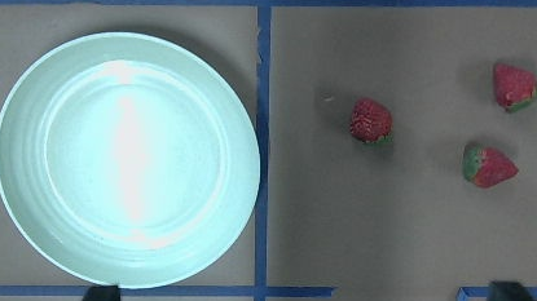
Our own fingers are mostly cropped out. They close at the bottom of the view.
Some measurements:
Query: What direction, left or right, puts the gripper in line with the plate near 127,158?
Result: left
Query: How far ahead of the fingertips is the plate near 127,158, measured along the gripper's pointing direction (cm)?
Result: 30.4
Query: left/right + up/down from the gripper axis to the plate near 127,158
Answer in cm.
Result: left by 11.9 / down by 3.0
